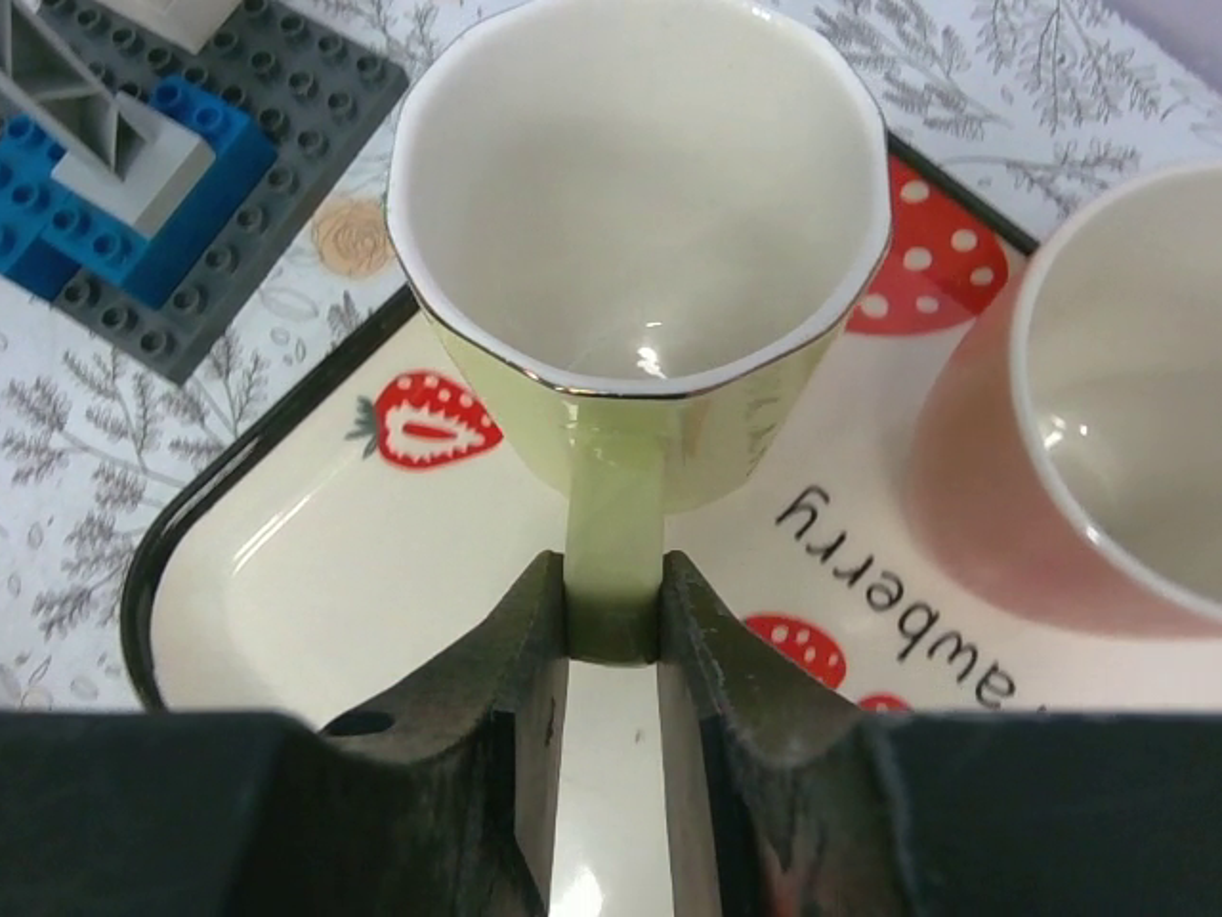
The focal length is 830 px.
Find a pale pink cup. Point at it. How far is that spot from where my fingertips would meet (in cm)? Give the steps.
Where the fingertips would meet: pixel (612, 570), depth ≈ 14.9 cm
Pale pink cup: pixel (1163, 469), depth ≈ 20.5 cm
Ahead = object depth - fingertip depth = 20.5 - 14.9 = 5.6 cm
Right of the fingertips ≈ 13.8 cm
Down from the fingertips ≈ -1.8 cm
Total distance = sqrt(ahead^2 + right^2 + down^2) = sqrt(5.6^2 + 13.8^2 + (-1.8)^2) = 15.0 cm
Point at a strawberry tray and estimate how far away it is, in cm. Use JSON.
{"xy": [342, 545], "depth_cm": 24.0}
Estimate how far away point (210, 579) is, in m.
0.24
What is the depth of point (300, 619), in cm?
23.6
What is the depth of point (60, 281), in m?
0.26
